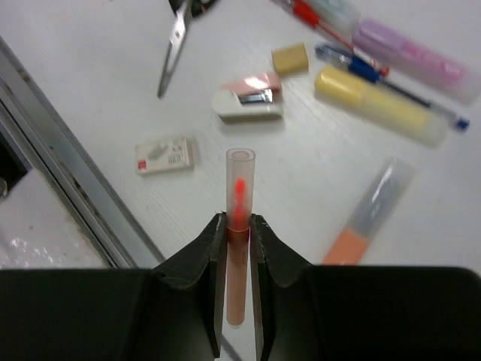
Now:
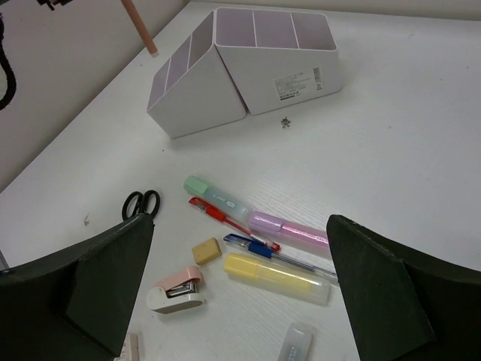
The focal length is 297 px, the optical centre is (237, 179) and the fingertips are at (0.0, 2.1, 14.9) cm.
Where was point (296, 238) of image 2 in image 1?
[418, 63]
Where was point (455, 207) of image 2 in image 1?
out of view
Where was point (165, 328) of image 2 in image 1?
[227, 139]
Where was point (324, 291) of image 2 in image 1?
[439, 131]
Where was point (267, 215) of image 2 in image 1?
[383, 28]
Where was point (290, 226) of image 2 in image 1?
[413, 46]
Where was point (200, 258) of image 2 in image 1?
[281, 65]
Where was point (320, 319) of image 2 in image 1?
[423, 160]
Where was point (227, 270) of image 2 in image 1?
[320, 85]
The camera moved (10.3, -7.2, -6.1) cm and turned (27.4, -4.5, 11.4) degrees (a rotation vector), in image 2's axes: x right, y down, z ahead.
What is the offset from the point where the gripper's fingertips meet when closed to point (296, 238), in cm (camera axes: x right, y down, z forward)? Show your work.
In image 1: (418, 63)
Lens distortion: small
Corrected for the turn = (418, 63) rotated by (-27.4, 4.5, -11.4) degrees = (421, 174)
Disparity in x = 421 - 296 = 125 px
Pixels from centre = 421 - 237 = 184 px
Depth = (focal length * move right - pixels from centre * move ahead) / disparity = (297 * 10.3 - 184 * (-6.1)) / 125 = (3059.1 - (-1122.4)) / 125 = 4181.5 / 125 = 33.5 cm
Right of the camera = (x - centre x) * depth / focal length = (296 - 237) * 33.5 / 297 = 6.7 cm
Down from the camera = (y - centre y) * depth / focal length = (238 - 179) * 33.5 / 297 = 6.7 cm
From the fingertips = (right, down, depth) - fingertips = (6.7, 6.7, 33.5) - (0.0, 2.1, 14.9) = (6.7, 4.6, 18.6) cm
Would the fingertips close on that exact spot? no
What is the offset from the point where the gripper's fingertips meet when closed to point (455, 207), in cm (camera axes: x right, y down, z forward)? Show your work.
In image 1: out of view, so can't triangulate
Estimated depth ≈ 29.7 cm
Right of the camera ≈ 22.1 cm
Down from the camera ≈ 2.9 cm
From the fingertips = (right, down, depth) - fingertips = (22.1, 2.9, 29.7) - (0.0, 2.1, 14.9) = (22.1, 0.8, 14.8) cm
Would the fingertips close on that exact spot? no
